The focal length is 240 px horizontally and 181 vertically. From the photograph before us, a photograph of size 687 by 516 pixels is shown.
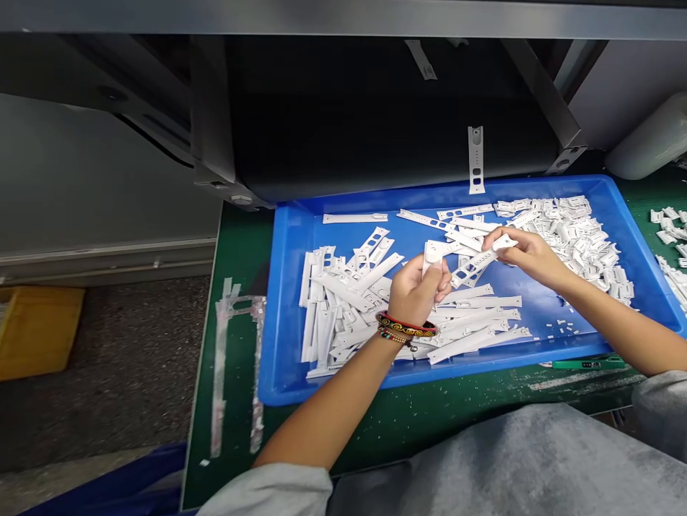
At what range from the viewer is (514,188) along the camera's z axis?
375 mm

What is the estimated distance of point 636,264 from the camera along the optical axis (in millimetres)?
224

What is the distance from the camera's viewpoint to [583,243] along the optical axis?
280 millimetres

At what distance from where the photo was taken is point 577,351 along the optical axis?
8.28 inches

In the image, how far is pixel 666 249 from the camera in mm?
241

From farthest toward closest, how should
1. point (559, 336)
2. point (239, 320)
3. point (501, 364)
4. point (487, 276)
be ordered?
point (239, 320) > point (487, 276) > point (559, 336) > point (501, 364)

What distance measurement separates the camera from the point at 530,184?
37.0 centimetres

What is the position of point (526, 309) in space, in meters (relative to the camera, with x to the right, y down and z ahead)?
(0.282, 0.117, 0.312)

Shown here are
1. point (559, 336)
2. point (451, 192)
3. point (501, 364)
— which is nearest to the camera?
point (501, 364)

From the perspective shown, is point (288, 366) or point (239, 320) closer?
point (288, 366)

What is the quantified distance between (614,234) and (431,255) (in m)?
0.369

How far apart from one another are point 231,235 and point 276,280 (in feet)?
0.667

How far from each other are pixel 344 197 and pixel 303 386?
1.269 feet

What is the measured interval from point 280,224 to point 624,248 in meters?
0.553

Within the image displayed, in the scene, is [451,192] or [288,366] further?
[451,192]

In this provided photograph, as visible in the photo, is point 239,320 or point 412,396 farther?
point 239,320

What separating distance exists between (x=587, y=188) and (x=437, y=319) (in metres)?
0.433

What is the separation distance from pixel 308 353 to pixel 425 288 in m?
0.245

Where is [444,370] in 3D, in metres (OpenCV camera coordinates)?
(0.110, 0.180, 0.263)

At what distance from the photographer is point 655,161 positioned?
0.815 feet

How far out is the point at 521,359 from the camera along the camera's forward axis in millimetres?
231

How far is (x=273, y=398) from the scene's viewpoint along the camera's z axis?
32.5cm

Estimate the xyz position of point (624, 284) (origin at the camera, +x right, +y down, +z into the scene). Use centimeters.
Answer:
(42.9, 6.0, 23.4)
